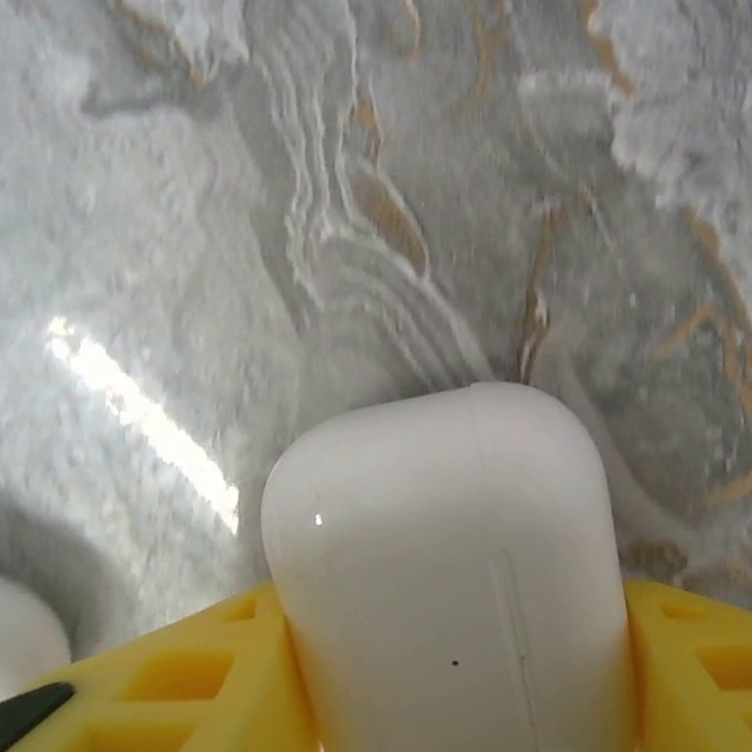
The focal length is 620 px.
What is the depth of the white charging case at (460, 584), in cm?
7.6
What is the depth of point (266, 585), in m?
0.088
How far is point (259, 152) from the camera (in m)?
0.083
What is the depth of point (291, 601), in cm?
7.4
